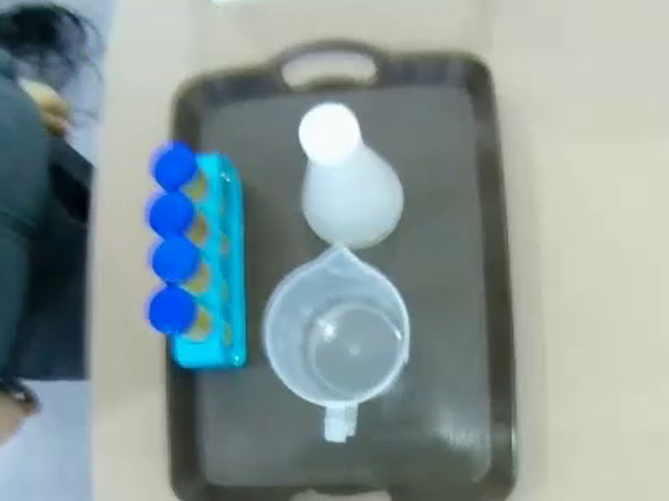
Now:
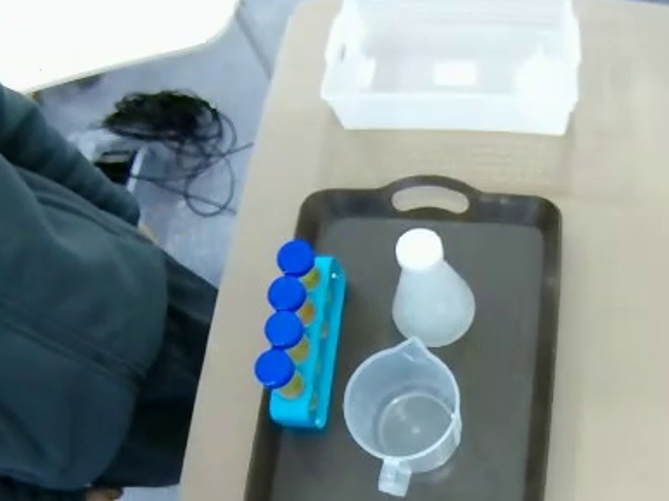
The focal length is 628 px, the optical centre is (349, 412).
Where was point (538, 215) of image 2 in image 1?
[462, 73]
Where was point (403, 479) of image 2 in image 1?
[351, 416]
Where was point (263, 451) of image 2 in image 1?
[178, 405]
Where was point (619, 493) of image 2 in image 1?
[599, 392]
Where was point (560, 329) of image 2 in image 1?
[507, 206]
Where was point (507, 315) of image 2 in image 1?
[442, 197]
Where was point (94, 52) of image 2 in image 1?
out of view
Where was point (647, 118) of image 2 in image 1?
out of view
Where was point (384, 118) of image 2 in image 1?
out of view
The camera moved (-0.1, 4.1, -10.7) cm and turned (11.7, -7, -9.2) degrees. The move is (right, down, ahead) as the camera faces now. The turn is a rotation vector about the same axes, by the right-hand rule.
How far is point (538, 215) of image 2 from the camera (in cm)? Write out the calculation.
Same point in image 1: (462, 73)
Lens distortion: too large to triangulate
Depth by eye ≈ 63.2 cm
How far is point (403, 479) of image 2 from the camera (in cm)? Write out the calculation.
Same point in image 1: (351, 416)
Lens distortion: small
With the camera's turn undone = (351, 416) rotated by (-11.7, 7, 9.2) degrees = (418, 553)
Shift in y = 553 - 479 = 74 px
Pixels from centre = 553 - 412 = 141 px
Depth = (focal length × move down - pixels from centre × move ahead) / shift = (628 × 4.1 - 141 × (-10.7)) / 74 = (2574.8 - (-1508.7)) / 74 = 4083.5 / 74 = 55.2 cm
